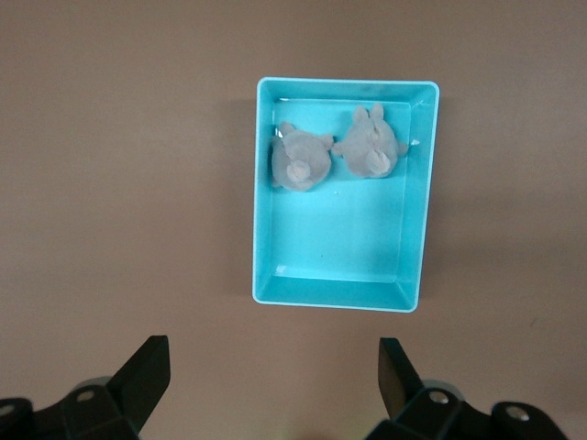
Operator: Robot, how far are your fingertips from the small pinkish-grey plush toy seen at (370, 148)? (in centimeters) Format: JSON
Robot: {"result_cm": 39}
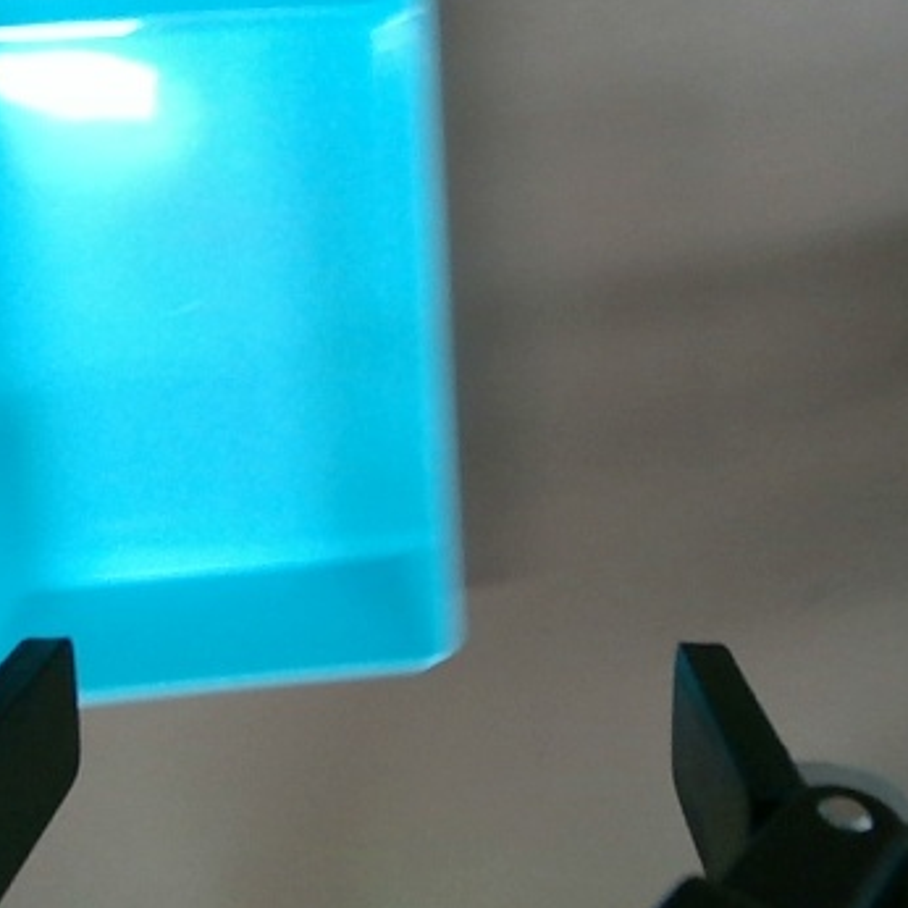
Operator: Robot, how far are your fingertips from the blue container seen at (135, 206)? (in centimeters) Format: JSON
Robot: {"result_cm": 40}
